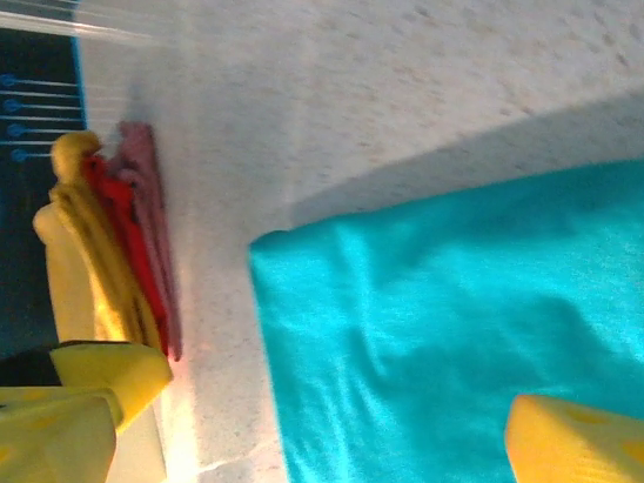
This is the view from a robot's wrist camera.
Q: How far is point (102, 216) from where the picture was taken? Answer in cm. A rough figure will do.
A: 41 cm
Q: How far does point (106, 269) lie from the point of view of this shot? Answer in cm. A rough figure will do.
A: 40 cm
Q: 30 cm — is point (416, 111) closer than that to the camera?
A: yep
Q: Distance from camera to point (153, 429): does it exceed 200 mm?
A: yep
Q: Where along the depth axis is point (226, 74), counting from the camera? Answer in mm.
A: 320 mm
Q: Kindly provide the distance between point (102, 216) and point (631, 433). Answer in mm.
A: 424 mm
